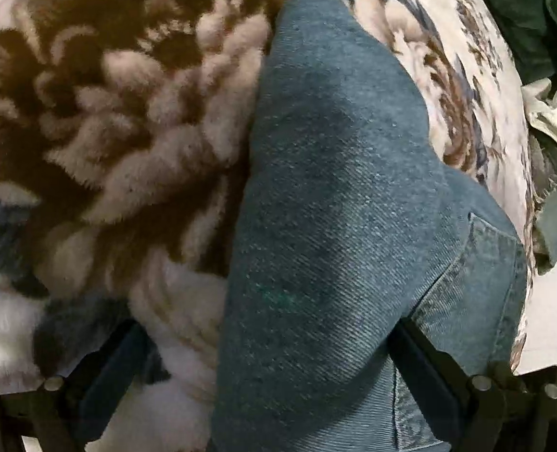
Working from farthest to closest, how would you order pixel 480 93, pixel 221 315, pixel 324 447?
pixel 480 93 > pixel 221 315 > pixel 324 447

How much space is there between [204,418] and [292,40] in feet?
0.556

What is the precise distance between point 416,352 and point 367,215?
0.051m

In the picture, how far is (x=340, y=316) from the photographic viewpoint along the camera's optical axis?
0.271 feet

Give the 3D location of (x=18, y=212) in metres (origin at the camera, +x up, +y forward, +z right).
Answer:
(0.005, 0.068, -0.084)

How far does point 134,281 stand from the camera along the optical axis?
3.68 inches

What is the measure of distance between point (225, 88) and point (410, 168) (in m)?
0.075

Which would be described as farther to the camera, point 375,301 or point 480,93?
point 480,93

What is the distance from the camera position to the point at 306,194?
0.089m

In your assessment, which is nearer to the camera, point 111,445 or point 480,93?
point 111,445

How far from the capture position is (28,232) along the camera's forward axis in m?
0.071

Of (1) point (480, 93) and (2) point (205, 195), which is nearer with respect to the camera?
(2) point (205, 195)

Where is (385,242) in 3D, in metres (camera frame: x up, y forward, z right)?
(-0.005, 0.091, 0.034)

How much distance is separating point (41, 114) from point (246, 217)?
8.0 centimetres

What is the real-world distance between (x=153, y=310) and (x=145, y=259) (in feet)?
0.065

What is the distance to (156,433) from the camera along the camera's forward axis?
0.102m

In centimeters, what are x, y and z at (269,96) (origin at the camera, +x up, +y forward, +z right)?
(4.7, 10.0, -0.3)

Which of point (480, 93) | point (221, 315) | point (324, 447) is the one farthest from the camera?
point (480, 93)

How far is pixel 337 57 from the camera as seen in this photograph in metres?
0.096

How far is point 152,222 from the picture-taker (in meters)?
0.094

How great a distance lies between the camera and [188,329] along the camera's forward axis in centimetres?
10.4

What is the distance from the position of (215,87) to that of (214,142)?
2.2cm

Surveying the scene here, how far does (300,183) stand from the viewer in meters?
0.090
